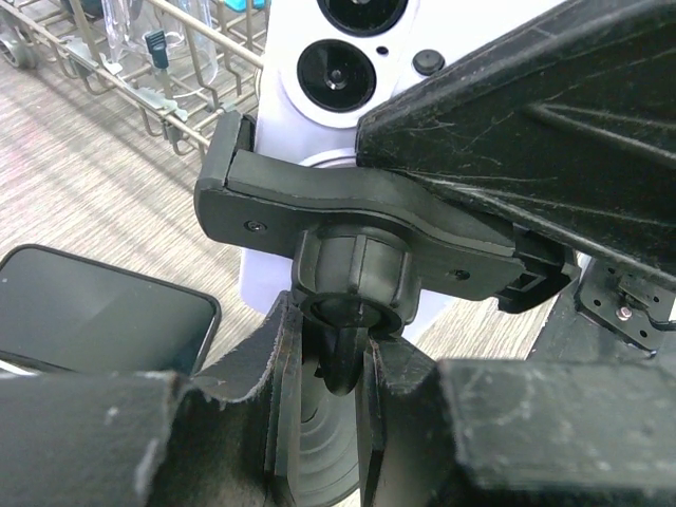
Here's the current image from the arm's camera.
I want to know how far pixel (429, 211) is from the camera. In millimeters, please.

Measured from the camera, pixel (429, 211) is 89 millimeters away.

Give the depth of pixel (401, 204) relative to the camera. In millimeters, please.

In camera coordinates, pixel (401, 204) has a depth of 87 millimeters.

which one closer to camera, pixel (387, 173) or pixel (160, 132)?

Of the two, pixel (387, 173) and pixel (160, 132), the one nearest the camera is pixel (387, 173).

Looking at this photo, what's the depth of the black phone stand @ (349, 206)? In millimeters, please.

As far as I can tell, the black phone stand @ (349, 206) is 85 millimeters from the camera.

